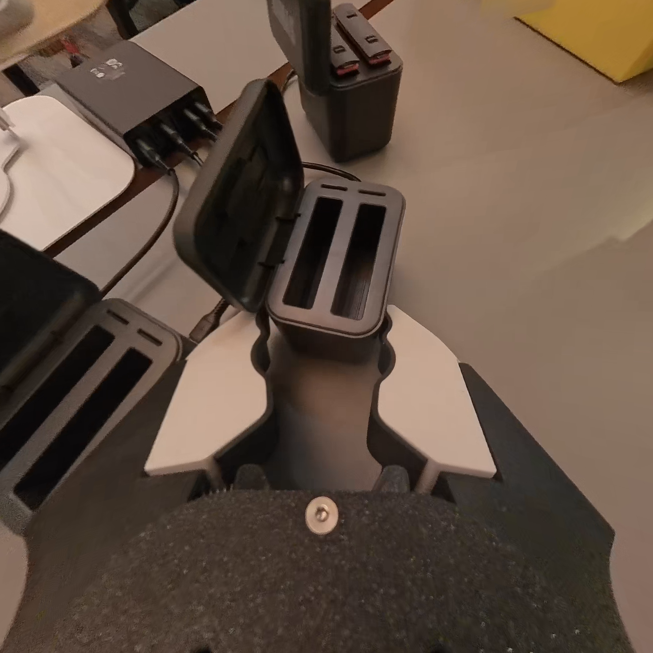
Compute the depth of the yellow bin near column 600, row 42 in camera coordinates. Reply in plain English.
The yellow bin near column 600, row 42 is at a depth of 206 mm.
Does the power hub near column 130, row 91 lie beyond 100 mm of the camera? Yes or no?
yes
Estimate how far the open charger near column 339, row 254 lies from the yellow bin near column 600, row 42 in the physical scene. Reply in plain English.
A string stretched from the yellow bin near column 600, row 42 to the open charger near column 339, row 254 would measure 288 mm.
